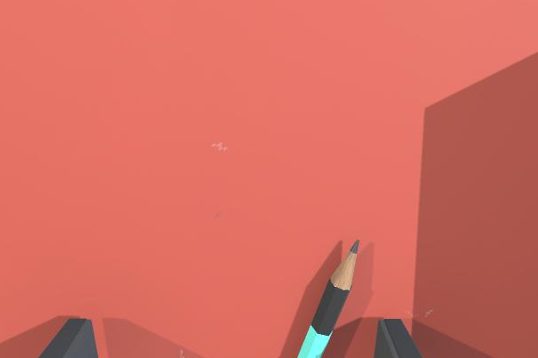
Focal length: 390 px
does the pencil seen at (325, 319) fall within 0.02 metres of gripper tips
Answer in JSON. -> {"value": false}
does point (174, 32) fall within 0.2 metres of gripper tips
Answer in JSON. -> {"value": true}
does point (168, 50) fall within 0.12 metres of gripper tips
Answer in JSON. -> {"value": true}
